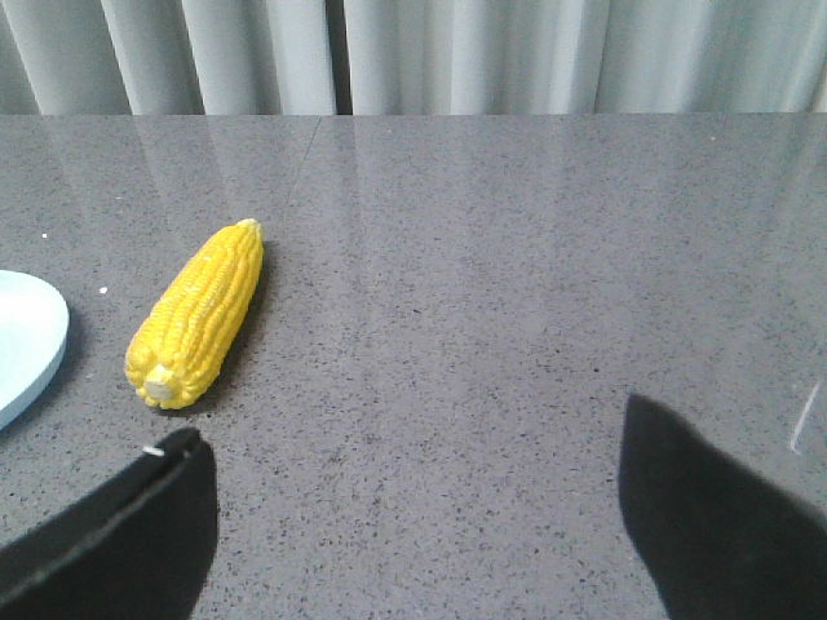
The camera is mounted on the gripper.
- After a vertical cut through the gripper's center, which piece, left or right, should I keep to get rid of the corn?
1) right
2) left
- 1
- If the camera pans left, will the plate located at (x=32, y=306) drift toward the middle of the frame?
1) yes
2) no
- 1
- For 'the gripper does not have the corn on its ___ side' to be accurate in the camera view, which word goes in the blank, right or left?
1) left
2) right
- 2
